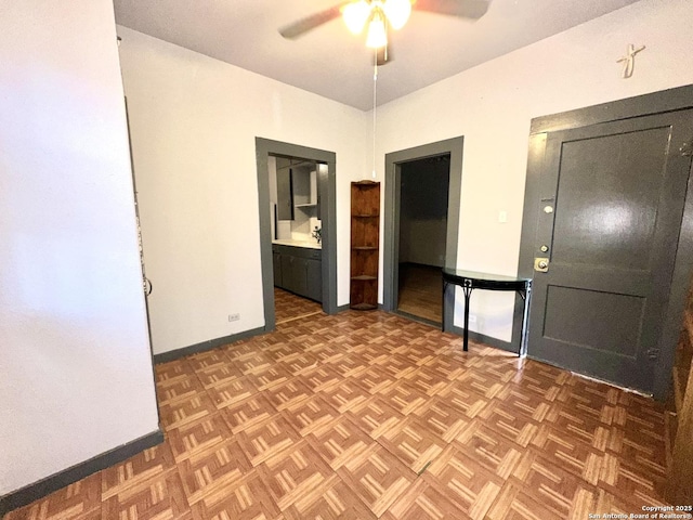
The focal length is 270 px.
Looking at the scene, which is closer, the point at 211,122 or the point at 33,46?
the point at 33,46

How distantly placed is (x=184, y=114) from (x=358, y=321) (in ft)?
9.55

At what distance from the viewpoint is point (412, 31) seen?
83.5 inches

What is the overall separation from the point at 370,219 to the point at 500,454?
2956 mm

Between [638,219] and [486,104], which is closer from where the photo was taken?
[638,219]

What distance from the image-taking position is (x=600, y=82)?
2.03 m

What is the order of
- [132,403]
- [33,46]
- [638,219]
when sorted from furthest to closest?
1. [638,219]
2. [132,403]
3. [33,46]

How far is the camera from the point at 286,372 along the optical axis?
2.33m

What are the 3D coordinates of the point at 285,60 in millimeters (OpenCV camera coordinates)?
(-587, -1918, 2557)

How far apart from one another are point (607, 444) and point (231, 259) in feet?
10.6

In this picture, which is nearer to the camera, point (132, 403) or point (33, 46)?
point (33, 46)

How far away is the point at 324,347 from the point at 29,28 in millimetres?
2742

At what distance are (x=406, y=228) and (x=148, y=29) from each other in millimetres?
6152

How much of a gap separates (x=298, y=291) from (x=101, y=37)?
3.59 meters

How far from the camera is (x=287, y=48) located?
7.76ft

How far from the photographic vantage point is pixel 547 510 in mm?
1208

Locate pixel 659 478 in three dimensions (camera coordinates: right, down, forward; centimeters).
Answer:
(159, 111, 135)

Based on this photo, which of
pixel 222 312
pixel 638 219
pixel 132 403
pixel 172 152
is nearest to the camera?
pixel 132 403

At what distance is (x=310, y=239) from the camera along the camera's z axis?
4.88 meters

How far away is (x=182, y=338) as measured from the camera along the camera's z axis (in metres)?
2.59

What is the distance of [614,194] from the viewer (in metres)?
2.04

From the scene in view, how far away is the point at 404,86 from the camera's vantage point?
307 centimetres

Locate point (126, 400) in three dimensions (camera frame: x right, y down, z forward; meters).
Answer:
(-1.20, 0.76, 1.45)
